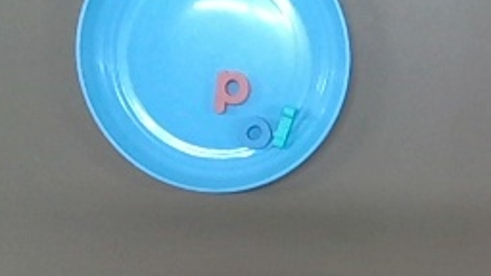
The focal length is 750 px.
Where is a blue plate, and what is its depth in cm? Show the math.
Location: (213, 58)
Opposite edges: (77, 53), (350, 53)
Span in the image = 350 - 77 = 273 px
True span ≈ 19.8 cm
Depth = focal length * true span / span in the image = 750 * 19.8 / 273 = 54.4 cm
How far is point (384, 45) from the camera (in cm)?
56.0
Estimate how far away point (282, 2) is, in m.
0.55
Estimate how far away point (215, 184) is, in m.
0.56
